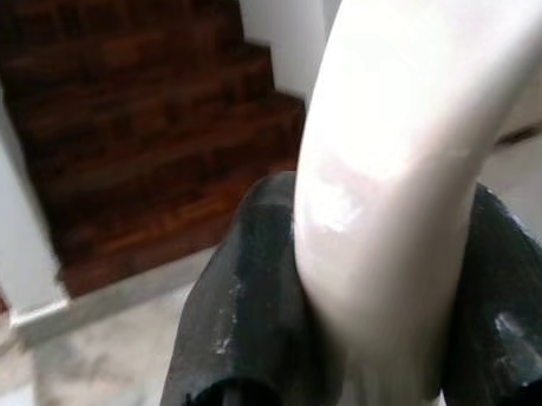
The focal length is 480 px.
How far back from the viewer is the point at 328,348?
6.4 centimetres

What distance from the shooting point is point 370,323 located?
59mm

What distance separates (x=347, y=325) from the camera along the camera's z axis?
0.06 m

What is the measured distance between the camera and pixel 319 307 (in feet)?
0.20

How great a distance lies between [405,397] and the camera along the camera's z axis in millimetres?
65

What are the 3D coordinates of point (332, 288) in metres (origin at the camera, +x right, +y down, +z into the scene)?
(0.008, 0.011, 0.060)

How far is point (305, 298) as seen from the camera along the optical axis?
0.06 m

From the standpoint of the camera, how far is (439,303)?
60 mm

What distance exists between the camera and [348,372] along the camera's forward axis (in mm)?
64
